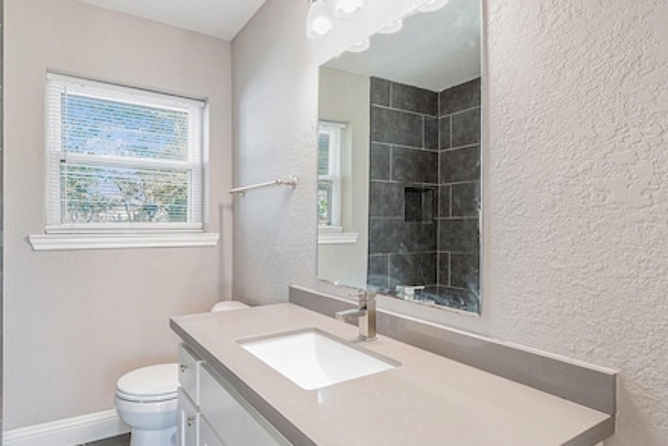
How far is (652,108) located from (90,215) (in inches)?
92.8

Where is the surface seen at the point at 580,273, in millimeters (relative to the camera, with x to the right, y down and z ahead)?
(533, 111, 914)

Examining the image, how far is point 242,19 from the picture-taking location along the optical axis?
2.23 meters

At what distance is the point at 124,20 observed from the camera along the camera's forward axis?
2.10 meters

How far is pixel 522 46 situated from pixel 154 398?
6.19ft

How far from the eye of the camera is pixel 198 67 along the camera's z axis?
2365mm

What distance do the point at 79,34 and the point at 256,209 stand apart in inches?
52.9

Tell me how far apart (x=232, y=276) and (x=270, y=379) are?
1645 mm

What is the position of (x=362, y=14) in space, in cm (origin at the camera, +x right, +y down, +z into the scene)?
(10, -77, 145)

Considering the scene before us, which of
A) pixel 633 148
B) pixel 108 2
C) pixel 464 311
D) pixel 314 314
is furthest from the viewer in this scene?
pixel 108 2

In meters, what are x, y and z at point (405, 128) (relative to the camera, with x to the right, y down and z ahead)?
(0.23, -0.32, 1.36)

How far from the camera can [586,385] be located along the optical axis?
88 cm

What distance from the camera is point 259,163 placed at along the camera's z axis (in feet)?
7.04

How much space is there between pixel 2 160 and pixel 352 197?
1740 millimetres

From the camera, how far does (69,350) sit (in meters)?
1.94

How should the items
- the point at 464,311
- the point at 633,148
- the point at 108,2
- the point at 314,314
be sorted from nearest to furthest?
1. the point at 633,148
2. the point at 464,311
3. the point at 314,314
4. the point at 108,2

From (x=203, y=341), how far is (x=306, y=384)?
0.37 m

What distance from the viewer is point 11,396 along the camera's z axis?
179cm

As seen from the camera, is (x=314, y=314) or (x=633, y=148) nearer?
(x=633, y=148)

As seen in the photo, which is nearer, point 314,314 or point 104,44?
point 314,314

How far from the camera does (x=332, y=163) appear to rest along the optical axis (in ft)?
5.40

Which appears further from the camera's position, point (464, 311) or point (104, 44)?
point (104, 44)

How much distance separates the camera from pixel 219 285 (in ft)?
8.04
